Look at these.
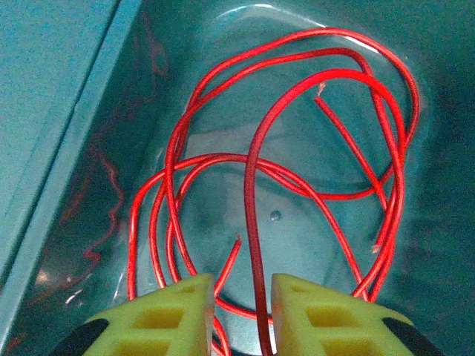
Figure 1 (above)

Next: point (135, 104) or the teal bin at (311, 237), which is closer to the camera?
point (135, 104)
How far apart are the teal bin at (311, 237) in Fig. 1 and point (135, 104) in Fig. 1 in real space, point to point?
108 mm
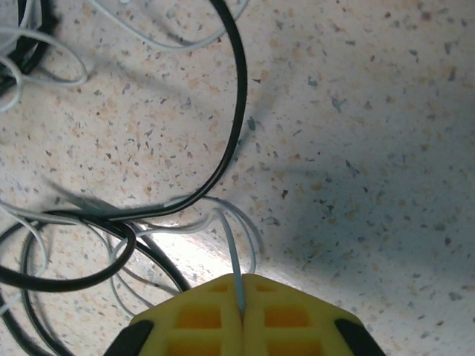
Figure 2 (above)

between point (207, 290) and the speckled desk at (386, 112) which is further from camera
the speckled desk at (386, 112)
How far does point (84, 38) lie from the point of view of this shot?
119 mm
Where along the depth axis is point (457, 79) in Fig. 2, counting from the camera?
95 mm
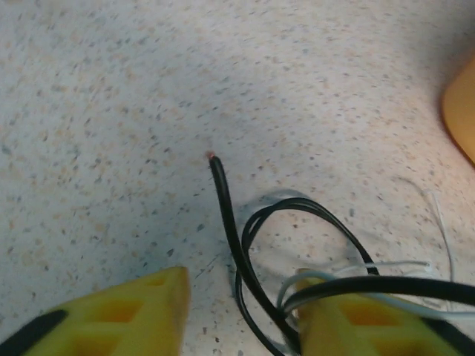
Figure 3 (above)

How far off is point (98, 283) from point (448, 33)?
362 mm
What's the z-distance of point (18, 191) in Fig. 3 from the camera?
125 mm
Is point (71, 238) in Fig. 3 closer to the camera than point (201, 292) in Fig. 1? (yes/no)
no
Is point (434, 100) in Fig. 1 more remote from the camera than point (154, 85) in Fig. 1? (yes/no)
yes
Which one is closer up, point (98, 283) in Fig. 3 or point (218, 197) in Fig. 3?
point (98, 283) in Fig. 3
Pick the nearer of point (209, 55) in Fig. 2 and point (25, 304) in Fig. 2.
point (209, 55) in Fig. 2
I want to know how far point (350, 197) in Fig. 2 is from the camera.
107 mm
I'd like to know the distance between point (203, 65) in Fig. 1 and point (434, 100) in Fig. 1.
129 mm
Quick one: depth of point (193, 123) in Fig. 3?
162 mm
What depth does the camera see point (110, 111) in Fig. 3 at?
149 mm
